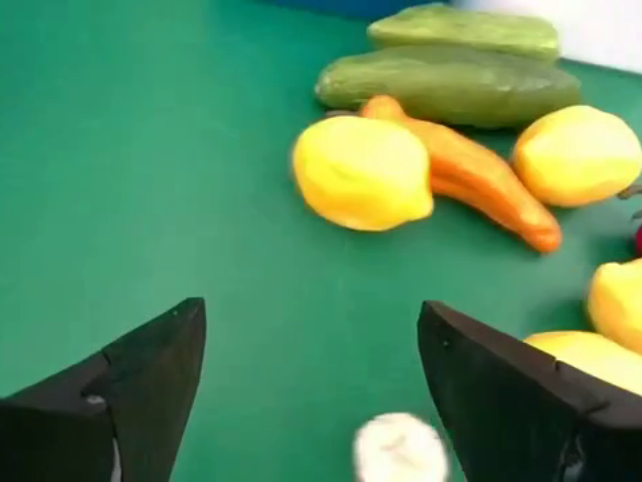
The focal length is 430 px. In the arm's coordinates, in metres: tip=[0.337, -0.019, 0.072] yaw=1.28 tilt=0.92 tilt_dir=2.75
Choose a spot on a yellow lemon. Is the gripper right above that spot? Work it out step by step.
Yellow lemon: at (586, 350)
Going straight down, the gripper lands at: (267, 392)
Gap right in the picture ≈ 0.109 m
Gap up in the picture ≈ 0.008 m
Picture right, in the arm's axes = (cos(yaw), sin(yaw)) = (cos(1.28), sin(1.28)) = (0.287, 0.958)
Picture up, in the arm's axes = (-sin(yaw), cos(yaw)) = (-0.958, 0.287)
Move = gap right × picture right + gap up × picture up = 0.109 × (0.287, 0.958) + 0.008 × (-0.958, 0.287) = (0.024, 0.107) m
New position = tip + move = (0.337, -0.019) + (0.024, 0.107) = (0.361, 0.088) m
Length of the move = √(0.024² + 0.107²) = 0.110 m
Lined up (within 0.02 m)? 0.110 ≥ 0.02, so no
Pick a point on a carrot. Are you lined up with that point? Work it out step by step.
Carrot: at (472, 178)
Going straight down, the gripper lands at: (267, 392)
Gap right in the picture ≈ 0.099 m
Gap up in the picture ≈ 0.099 m
Picture right, in the arm's axes = (cos(yaw), sin(yaw)) = (cos(1.28), sin(1.28)) = (0.287, 0.958)
Picture up, in the arm's axes = (-sin(yaw), cos(yaw)) = (-0.958, 0.287)
Move = gap right × picture right + gap up × picture up = 0.099 × (0.287, 0.958) + 0.099 × (-0.958, 0.287) = (-0.066, 0.123) m
New position = tip + move = (0.337, -0.019) + (-0.066, 0.123) = (0.271, 0.104) m
Length of the move = √((-0.066)² + 0.123²) = 0.140 m
Lined up (within 0.02 m)? 0.140 ≥ 0.02, so no
